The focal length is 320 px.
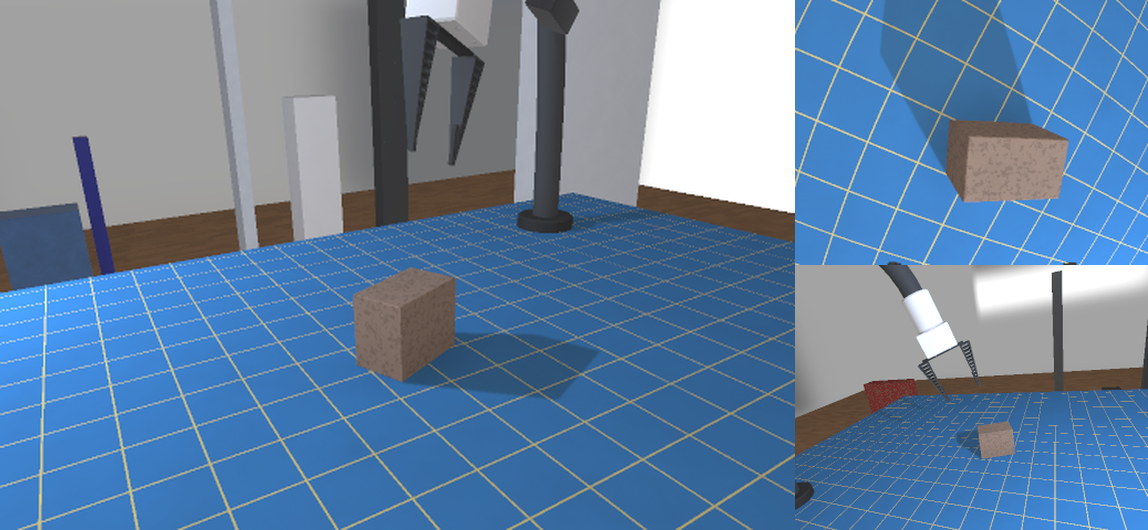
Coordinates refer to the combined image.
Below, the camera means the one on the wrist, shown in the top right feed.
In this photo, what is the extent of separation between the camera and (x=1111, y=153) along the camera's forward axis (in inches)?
14.13

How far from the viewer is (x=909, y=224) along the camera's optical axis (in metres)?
0.31

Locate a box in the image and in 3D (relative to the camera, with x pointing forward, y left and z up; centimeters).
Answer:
[1004,160], at (24.4, -2.5, -2.2)

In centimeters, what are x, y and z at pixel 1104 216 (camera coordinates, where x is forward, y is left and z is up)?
(37.9, -17.3, -10.6)

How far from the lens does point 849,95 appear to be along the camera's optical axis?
26.9cm

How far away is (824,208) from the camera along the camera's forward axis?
0.926 feet

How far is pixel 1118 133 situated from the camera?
0.36m

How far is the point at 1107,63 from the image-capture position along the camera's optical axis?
0.33 m

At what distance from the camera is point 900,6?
26.4 cm

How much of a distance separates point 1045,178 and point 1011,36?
13.8 centimetres

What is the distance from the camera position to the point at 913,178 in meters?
0.30

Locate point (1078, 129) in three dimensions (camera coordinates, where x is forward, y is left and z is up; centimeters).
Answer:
(33.9, -11.7, 0.5)
